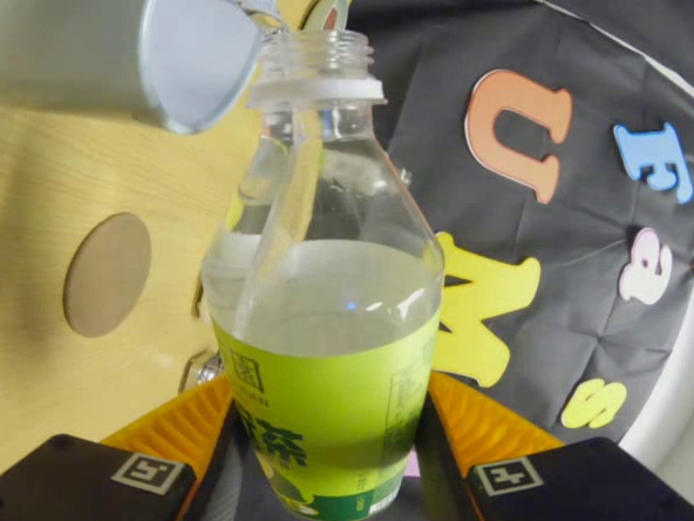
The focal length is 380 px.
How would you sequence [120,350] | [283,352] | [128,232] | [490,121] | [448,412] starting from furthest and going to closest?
[490,121]
[120,350]
[128,232]
[448,412]
[283,352]

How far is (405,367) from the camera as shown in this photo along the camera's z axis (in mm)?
96

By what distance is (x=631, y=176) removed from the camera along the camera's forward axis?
82.7 centimetres

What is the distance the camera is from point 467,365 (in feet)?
2.75

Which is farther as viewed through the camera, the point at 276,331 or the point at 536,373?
the point at 536,373

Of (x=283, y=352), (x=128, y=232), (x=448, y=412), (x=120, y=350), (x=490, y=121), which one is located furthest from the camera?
(x=490, y=121)

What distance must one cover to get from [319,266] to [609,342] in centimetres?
115.5

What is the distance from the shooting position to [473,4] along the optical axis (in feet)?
2.26

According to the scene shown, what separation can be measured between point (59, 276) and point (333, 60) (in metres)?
0.27

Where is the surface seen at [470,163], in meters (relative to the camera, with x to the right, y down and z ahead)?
(0.270, -0.235, 0.763)

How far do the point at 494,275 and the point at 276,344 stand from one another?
805mm

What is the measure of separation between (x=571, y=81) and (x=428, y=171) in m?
0.53

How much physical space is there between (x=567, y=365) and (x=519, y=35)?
101.2cm

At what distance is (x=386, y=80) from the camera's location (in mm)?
709

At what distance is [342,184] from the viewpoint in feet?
0.29

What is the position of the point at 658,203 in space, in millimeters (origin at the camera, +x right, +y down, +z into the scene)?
(970, -163, 856)

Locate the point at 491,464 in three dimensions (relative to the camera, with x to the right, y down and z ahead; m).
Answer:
(0.038, 0.063, 0.080)

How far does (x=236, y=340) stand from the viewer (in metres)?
0.09

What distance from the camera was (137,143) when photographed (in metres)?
0.27

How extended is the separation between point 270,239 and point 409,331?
0.140 ft

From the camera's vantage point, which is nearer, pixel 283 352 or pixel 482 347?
pixel 283 352

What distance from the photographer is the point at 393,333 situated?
89mm
